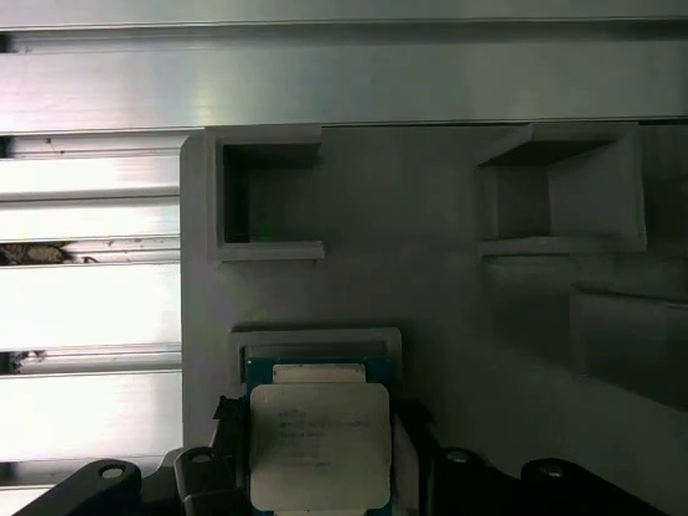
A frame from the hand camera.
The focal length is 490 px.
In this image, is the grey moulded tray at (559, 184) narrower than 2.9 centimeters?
no
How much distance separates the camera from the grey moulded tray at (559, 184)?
about 17.2 centimeters
